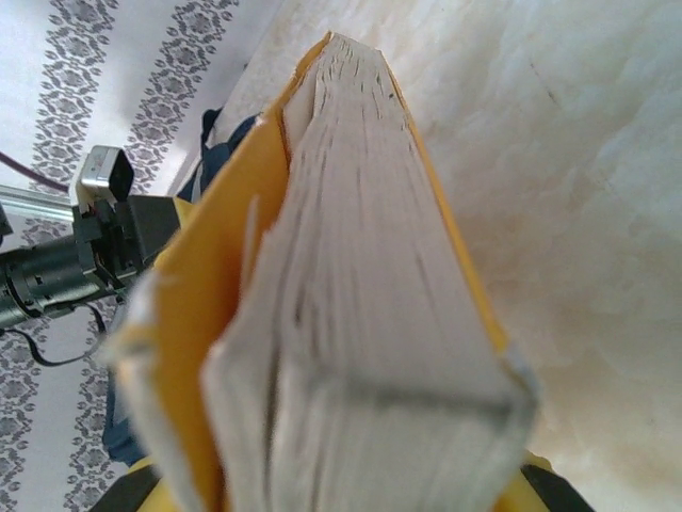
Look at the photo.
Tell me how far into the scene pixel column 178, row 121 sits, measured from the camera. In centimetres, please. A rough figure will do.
About 73 cm
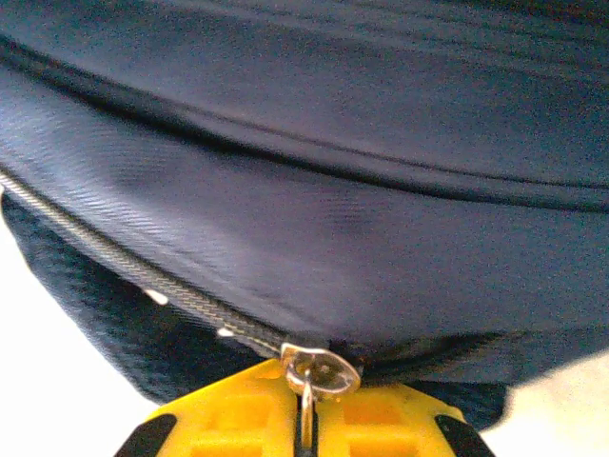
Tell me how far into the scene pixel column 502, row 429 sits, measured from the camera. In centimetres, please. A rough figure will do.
About 13 cm
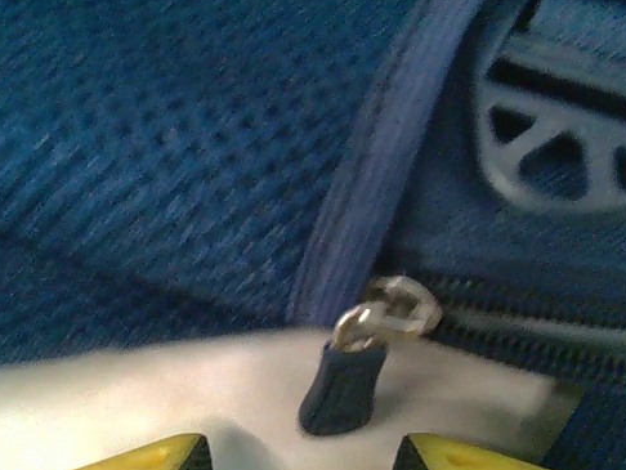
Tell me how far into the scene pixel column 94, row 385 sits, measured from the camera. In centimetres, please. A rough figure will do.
About 10 cm
